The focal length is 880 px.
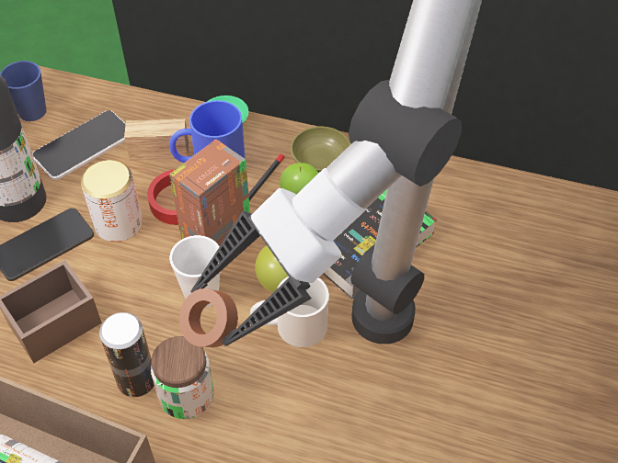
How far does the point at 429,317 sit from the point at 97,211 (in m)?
0.501

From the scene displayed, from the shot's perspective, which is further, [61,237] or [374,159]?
[61,237]

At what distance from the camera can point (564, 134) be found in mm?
1747

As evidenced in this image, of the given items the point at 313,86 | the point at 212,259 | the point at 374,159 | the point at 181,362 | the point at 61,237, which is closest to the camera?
the point at 374,159

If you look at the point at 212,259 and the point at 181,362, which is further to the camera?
the point at 181,362

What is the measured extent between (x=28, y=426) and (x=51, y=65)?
1.593m

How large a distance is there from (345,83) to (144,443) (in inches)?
39.97

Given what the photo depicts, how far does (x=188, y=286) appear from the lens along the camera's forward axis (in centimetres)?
119.3

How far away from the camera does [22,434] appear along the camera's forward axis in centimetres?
112.4

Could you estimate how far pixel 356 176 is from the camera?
2.457 ft

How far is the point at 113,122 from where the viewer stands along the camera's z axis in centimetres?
146.7

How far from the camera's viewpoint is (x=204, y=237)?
1209 mm

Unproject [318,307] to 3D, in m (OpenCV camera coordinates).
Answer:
(0.014, 0.107, 1.235)

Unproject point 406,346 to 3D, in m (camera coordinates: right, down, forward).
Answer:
(0.133, 0.159, 1.211)

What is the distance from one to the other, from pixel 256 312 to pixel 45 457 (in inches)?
14.20

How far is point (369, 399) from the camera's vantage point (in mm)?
1162

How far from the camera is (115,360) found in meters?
1.082

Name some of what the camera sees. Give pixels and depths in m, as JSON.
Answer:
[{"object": "phone", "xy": [41, 243], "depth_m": 1.309}, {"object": "bowl", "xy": [318, 146], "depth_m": 1.439}]
